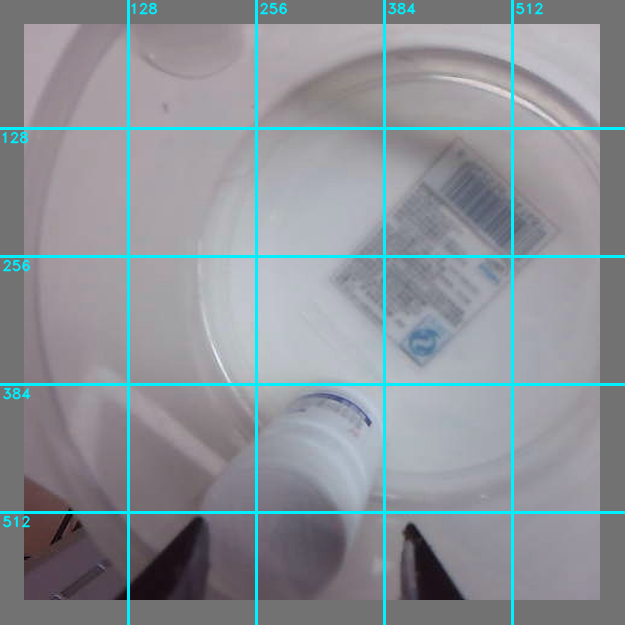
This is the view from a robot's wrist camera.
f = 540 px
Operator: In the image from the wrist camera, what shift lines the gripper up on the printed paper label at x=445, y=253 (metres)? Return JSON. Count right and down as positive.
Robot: {"right_m": 0.036, "down_m": -0.008}
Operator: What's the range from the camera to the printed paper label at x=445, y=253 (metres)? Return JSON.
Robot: {"answer_m": 0.170}
